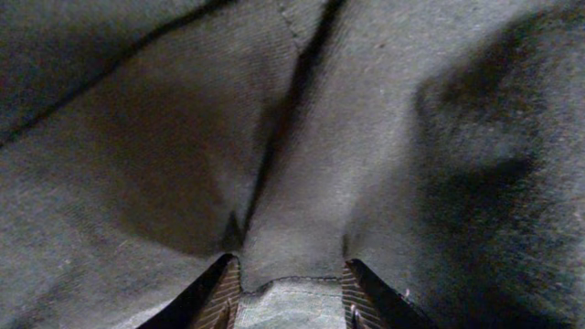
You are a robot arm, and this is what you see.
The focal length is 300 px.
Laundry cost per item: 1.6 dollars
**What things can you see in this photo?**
Dark, rumpled fabric fills the view, with the tips of two dark gripper fingers at the bottom edge.

**Would you say the spot at (147, 210) sits under 44 mm away from the camera? (Y/N)**
N

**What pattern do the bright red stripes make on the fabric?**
There are no red stripes; it's plain dark grey.

**what depth is the spot at (69, 182) at
Report lengths in millimeters. Tell me briefly.**
Roughly 69 mm.

**What's the distance from my viewpoint to the point near (384, 137) (millimeters)? Tell me briefly.**
Approximately 95 mm.

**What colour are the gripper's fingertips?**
The gripper's fingertips look dark, close to black or brown.

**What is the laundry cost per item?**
1.6 dollars

